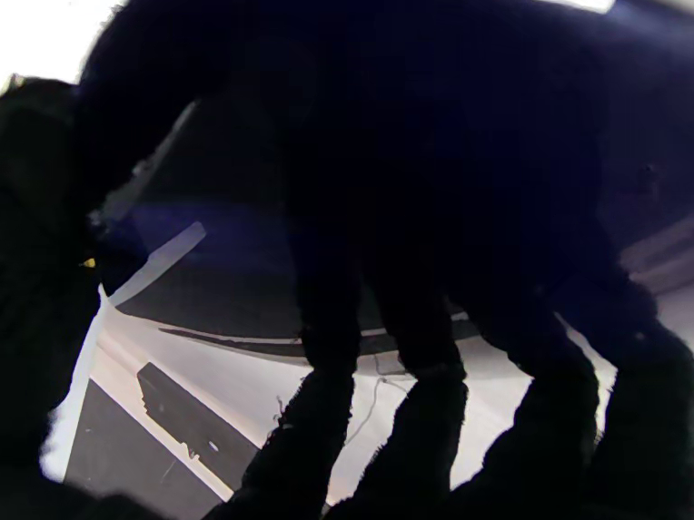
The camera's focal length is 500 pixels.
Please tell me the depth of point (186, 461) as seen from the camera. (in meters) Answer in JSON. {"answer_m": 0.551}
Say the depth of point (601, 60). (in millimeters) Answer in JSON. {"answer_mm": 87}
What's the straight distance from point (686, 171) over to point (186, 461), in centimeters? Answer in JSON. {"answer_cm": 57.4}
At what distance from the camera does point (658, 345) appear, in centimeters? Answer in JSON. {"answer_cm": 11.4}
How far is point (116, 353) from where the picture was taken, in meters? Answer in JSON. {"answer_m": 0.650}
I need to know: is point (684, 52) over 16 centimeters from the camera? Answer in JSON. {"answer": false}
